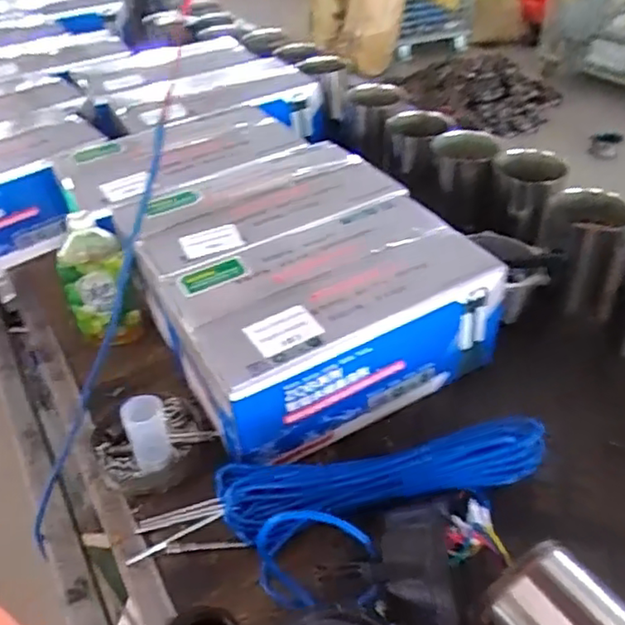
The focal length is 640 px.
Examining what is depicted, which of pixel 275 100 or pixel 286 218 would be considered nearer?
pixel 286 218

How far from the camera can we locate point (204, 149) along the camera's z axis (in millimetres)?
1122

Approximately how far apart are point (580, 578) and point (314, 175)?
70.2 centimetres

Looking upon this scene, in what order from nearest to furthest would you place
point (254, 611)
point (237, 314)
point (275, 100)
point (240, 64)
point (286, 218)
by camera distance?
point (254, 611) < point (237, 314) < point (286, 218) < point (275, 100) < point (240, 64)

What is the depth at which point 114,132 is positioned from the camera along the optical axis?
1.257m

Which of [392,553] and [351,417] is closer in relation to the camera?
[392,553]

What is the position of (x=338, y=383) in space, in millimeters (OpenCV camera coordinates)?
(32, 86, 771)

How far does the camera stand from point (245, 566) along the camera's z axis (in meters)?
0.710

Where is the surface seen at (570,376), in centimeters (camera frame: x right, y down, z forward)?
(37.3, 9.2, 90.8)

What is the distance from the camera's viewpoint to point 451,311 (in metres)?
0.813

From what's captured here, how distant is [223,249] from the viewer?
892 millimetres

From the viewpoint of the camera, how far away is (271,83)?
52.57 inches

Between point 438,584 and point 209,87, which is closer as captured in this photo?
point 438,584

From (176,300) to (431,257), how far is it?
0.336 m

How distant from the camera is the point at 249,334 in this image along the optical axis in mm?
746

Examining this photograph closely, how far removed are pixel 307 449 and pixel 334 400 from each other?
0.077 metres

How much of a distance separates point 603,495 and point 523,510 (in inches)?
4.09

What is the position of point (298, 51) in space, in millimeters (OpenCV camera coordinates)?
(-33, -634, 1569)

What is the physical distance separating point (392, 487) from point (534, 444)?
17.5cm

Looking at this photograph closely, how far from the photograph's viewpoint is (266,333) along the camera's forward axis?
0.745 m

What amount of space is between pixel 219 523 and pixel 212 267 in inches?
12.89

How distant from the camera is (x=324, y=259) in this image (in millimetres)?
857

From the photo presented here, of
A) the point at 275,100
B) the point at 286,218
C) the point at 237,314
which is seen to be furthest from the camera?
the point at 275,100
